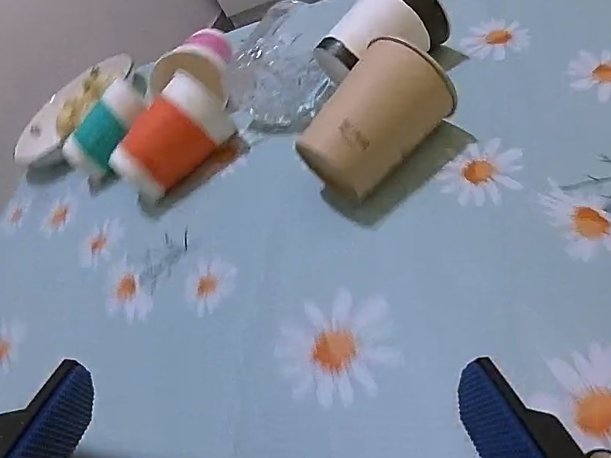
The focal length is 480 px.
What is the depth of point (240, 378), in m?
0.25
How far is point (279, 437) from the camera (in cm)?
21.6
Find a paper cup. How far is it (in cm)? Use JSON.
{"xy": [185, 122], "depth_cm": 35.2}
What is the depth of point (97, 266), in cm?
37.3
